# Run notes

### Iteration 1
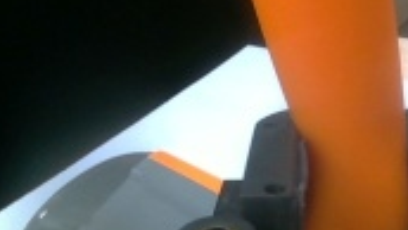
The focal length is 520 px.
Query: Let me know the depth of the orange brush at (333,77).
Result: Depth: 0.080 metres.
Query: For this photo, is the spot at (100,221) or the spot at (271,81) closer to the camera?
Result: The spot at (100,221), I think.
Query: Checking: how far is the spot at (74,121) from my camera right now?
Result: It's 0.964 metres away.

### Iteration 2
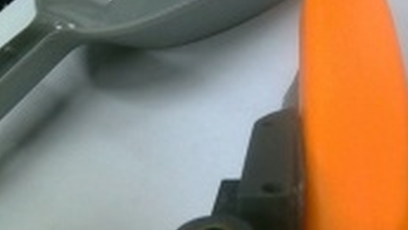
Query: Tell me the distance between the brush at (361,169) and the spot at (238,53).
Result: Close to 0.148 metres.
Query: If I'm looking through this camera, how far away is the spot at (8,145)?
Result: It's 0.280 metres away.
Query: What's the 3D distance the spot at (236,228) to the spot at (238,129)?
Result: Around 0.124 metres, point to point.

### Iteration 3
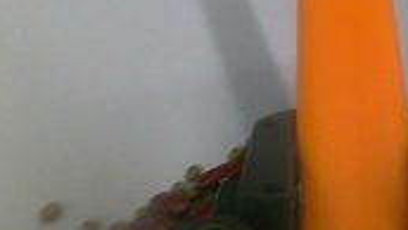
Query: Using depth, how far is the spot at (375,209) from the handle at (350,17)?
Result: Roughly 0.036 metres in a straight line.
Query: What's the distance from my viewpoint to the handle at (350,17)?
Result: Roughly 0.093 metres from the viewpoint.
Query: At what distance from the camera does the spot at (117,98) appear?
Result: Roughly 0.177 metres.

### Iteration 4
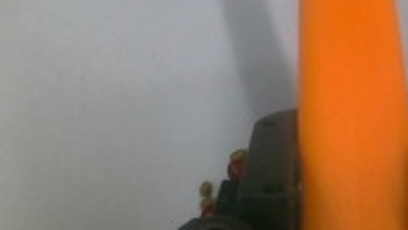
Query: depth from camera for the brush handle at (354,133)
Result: That's 0.089 metres.
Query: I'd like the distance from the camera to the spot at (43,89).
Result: 0.185 metres or so.
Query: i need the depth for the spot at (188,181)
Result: It's about 0.164 metres away.
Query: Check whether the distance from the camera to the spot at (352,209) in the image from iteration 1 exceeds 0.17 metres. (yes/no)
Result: no
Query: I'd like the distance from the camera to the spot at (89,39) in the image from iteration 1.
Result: 0.952 metres, roughly.

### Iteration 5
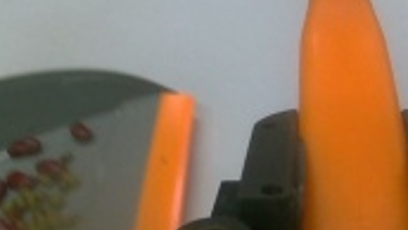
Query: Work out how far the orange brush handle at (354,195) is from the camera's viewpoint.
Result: 0.086 metres.
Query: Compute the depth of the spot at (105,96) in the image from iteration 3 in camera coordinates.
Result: I'd estimate 0.177 metres.
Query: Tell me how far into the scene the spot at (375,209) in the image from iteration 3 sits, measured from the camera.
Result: The spot at (375,209) in the image from iteration 3 sits about 0.080 metres away.
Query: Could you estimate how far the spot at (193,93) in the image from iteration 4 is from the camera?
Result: It's roughly 0.178 metres from the lens.
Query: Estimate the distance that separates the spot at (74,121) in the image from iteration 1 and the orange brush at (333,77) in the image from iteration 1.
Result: It comes to 0.916 metres.
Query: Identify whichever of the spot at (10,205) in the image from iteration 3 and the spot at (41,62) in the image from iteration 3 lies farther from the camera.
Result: I think the spot at (41,62) in the image from iteration 3.
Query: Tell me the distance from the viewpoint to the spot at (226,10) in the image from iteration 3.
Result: I'd estimate 0.194 metres.
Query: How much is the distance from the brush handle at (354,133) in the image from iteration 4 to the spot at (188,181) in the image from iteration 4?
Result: Roughly 0.083 metres in a straight line.
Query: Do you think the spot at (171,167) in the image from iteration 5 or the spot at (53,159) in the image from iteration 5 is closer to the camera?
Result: The spot at (171,167) in the image from iteration 5 is in front.
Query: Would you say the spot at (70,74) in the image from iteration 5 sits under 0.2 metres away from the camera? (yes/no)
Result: no
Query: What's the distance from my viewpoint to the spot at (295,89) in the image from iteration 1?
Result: About 0.085 metres from the camera.
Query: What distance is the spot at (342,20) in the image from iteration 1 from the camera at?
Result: Its depth is about 0.079 metres.
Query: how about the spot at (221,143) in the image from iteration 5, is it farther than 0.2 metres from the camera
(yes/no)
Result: yes
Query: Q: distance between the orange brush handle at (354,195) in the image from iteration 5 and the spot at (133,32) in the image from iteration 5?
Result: 0.315 metres
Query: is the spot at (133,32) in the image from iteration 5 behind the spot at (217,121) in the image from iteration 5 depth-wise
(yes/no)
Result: yes
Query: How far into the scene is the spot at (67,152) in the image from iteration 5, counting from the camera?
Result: Around 0.285 metres.
